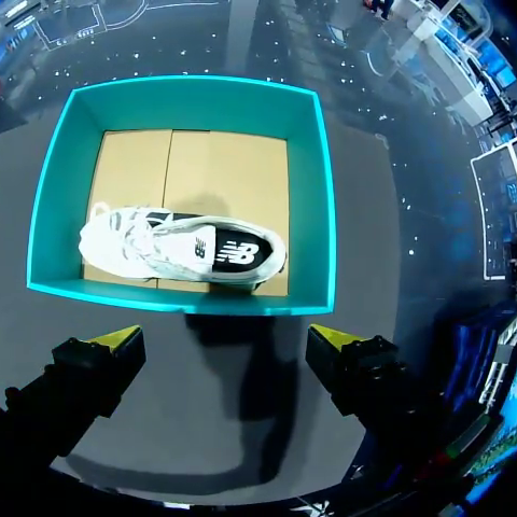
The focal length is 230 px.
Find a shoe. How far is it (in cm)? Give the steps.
Position in the image: (140, 242)
Opposite edges: (179, 279), (186, 214)
Apparent size = sqrt((186 - 179)**2 + (279 - 214)**2) = 65 px
Actual size ~ 7.7 cm
Distance from the camera = focal length * actual size / apparent size = 230 * 7.7 / 65 = 27.2 cm
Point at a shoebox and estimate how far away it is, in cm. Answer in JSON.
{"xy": [189, 144], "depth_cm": 37.3}
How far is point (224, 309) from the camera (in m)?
0.220
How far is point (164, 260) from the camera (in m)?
0.265
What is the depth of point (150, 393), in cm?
33.2
